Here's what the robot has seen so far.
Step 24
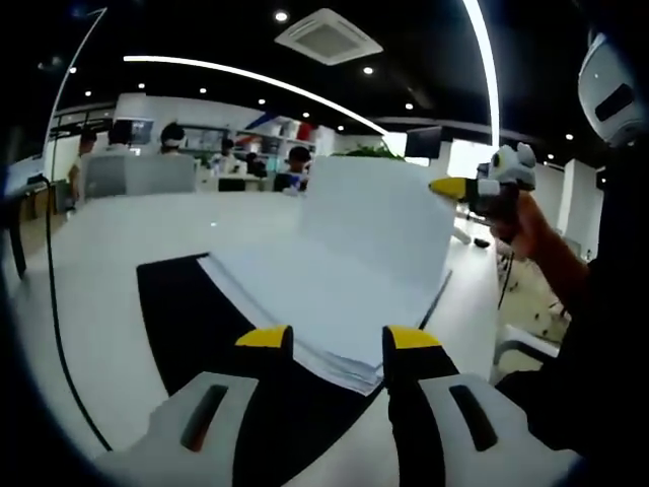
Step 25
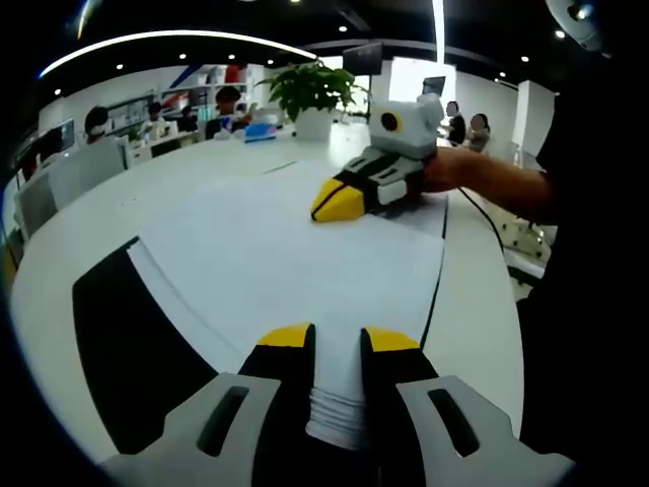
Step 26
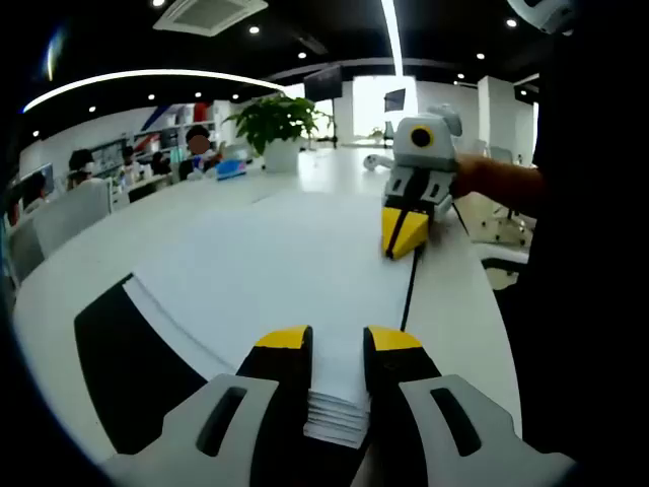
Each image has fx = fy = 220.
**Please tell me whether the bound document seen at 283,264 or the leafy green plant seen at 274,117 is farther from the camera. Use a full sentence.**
For the bound document seen at 283,264 versus the leafy green plant seen at 274,117, the deeper object is the leafy green plant.

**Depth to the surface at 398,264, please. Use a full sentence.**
Along the camera's viewing axis, the surface at 398,264 is 7.9 inches out.

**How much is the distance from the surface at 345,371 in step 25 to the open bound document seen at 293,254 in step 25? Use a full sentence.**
The Euclidean distance from the surface at 345,371 in step 25 to the open bound document seen at 293,254 in step 25 measures 4.3 inches.

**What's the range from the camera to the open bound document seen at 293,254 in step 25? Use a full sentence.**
The camera is separated from the open bound document seen at 293,254 in step 25 by 7.2 inches.

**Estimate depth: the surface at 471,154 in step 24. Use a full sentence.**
As far as I can tell, the surface at 471,154 in step 24 is 164.9 inches from the camera.

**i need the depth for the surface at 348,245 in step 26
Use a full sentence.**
The distance between the lens and the surface at 348,245 in step 26 is 9.6 inches.

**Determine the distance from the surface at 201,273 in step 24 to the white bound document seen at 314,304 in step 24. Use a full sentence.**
In the real scene, the surface at 201,273 in step 24 and the white bound document seen at 314,304 in step 24 are separated by 6.4 inches, point to point.

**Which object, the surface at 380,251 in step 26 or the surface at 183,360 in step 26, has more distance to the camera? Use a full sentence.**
Between the surface at 380,251 in step 26 and the surface at 183,360 in step 26, the one lying at greater depth is the surface at 380,251 in step 26.

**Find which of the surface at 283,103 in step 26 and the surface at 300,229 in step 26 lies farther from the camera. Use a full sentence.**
Comparing the surface at 283,103 in step 26 with the surface at 300,229 in step 26, the object at greater depth is the surface at 283,103 in step 26.

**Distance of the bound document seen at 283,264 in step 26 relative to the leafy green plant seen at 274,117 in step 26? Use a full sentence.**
Between the leafy green plant seen at 274,117 in step 26 and the bound document seen at 283,264 in step 26, the distance is 24.7 inches.

